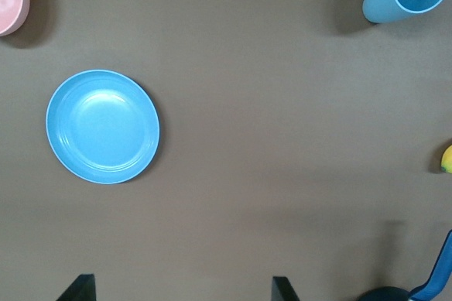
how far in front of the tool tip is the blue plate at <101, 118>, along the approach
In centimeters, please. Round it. 39 cm
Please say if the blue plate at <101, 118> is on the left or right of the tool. left
